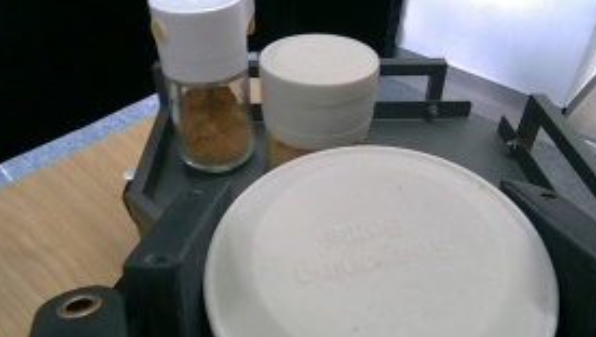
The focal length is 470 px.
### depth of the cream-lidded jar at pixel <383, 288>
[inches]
2.8 inches

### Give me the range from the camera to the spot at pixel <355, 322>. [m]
0.068 metres

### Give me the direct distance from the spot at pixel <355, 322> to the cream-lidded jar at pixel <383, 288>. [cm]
0.8 centimetres

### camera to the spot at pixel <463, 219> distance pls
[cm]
8.2 centimetres

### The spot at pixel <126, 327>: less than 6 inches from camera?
yes

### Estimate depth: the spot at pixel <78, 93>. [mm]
1277 millimetres

